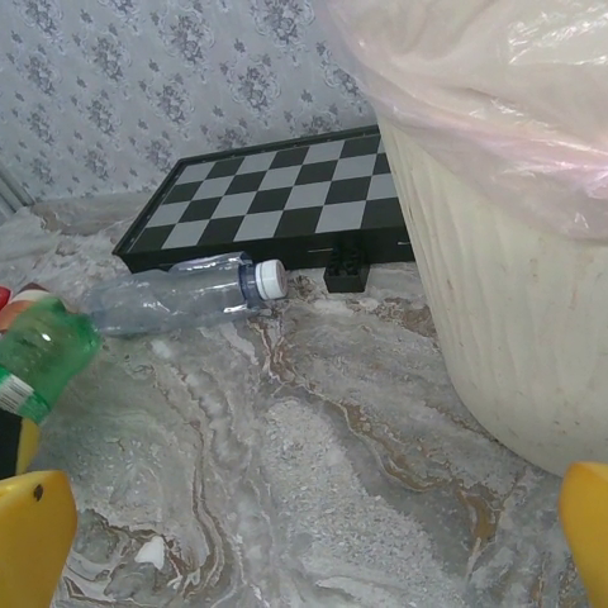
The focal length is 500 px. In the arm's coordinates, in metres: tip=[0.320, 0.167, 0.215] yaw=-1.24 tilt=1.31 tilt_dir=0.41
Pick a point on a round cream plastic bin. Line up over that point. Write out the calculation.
Round cream plastic bin: pixel (564, 317)
Where the gripper would land: below the picture
Error right in the picture ~ 0.075 m
Error up in the picture ~ 0.079 m
Picture right, in the arm's axes = (cos(yaw), sin(yaw)) = (cos(-1.24), sin(-1.24)) = (0.325, -0.946)
Picture up, in the arm's axes = (-sin(yaw), cos(yaw)) = (0.946, 0.325)
Move = error right * picture right + error up * picture up = 0.075 * (0.325, -0.946) + 0.079 * (0.946, 0.325) = (0.099, -0.045) m
Goal = tip + move = (0.320, 0.167) + (0.099, -0.045) = (0.419, 0.122) m
Length of the move = sqrt(0.099**2 + (-0.045)**2) = 0.109 m
Already lined up (within 0.02 m)? 0.109 >= 0.02, so no
